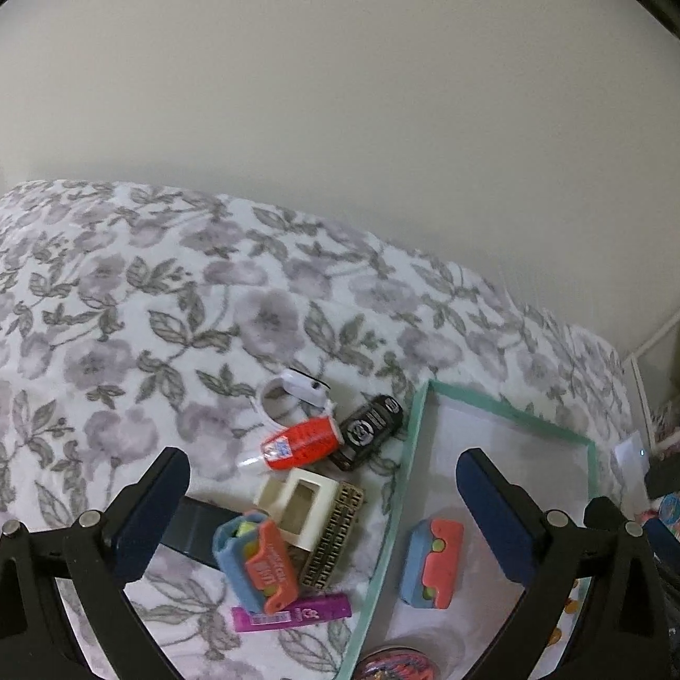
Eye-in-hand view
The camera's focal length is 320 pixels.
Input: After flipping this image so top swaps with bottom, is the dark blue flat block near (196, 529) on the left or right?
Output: Left
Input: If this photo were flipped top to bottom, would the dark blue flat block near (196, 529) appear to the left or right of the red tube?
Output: Left
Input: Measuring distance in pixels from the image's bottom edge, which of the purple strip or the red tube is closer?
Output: The purple strip
